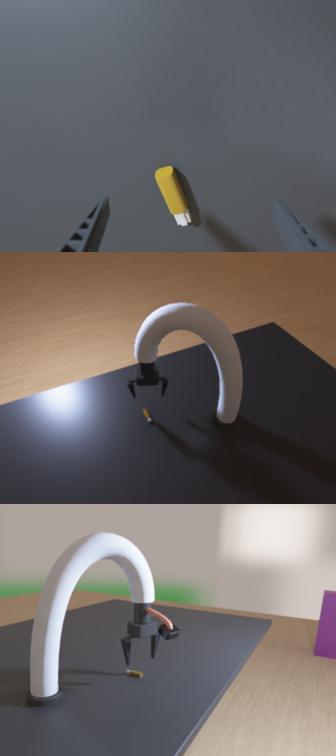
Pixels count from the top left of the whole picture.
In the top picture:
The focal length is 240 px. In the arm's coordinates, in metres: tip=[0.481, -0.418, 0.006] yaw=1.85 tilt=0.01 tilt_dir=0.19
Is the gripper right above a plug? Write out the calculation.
Plug: pixel (173, 194)
Going straight down, the gripper lands at: (185, 149)
Offset right in the image ≈ -0.009 m
Offset up in the image ≈ -0.033 m
Image right, in the arm's axes = (cos(yaw), sin(yaw)) = (cos(1.85), sin(1.85)) = (-0.276, 0.961)
Image up, in the arm's axes = (-sin(yaw), cos(yaw)) = (-0.961, -0.276)
Move = offset right * image right + offset up * image up = -0.009 * (-0.276, 0.961) + (-0.033) * (-0.961, -0.276) = (0.034, 0.000) m
Target = tip + move = (0.481, -0.418) + (0.034, 0.000) = (0.515, -0.418) m
Length of the move = sqrt(0.034^2 + 0.000^2) = 0.034 m
Lined up (within 0.02 m)? 0.034 >= 0.02, so no
